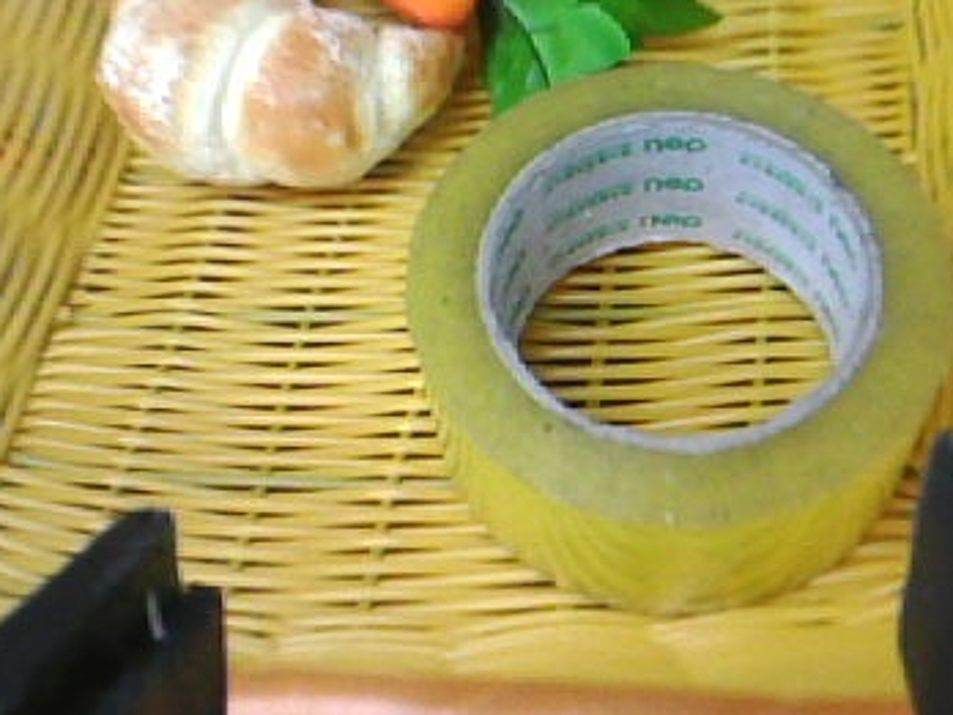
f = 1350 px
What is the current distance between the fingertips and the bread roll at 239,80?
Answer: around 23.3 cm
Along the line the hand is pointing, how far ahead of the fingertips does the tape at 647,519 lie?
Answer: around 11.2 cm
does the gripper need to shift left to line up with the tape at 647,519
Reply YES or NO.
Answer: NO
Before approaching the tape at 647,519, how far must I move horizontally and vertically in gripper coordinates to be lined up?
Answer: 1.8 cm right and 6.4 cm down
